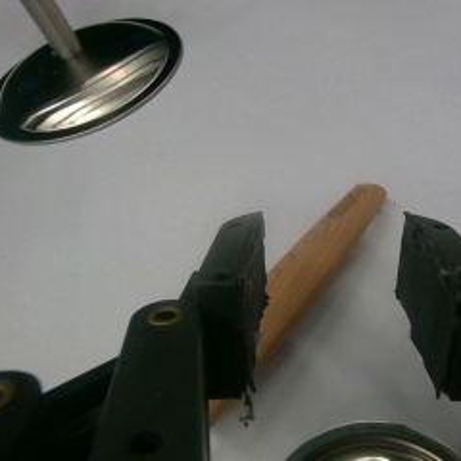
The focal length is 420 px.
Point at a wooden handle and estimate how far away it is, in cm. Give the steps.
Pixel: (302, 273)
Opposite edges: (288, 254), (326, 284)
Size in the image = √((326 − 288)² + (284 − 254)²) = 48 px
Physical size ≈ 1.8 cm
Distance = focal length × physical size ÷ size in the image = 420 × 1.8 ÷ 48 = 15.8 cm
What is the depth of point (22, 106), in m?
0.28
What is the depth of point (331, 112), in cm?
23.5
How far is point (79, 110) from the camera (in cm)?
27.0
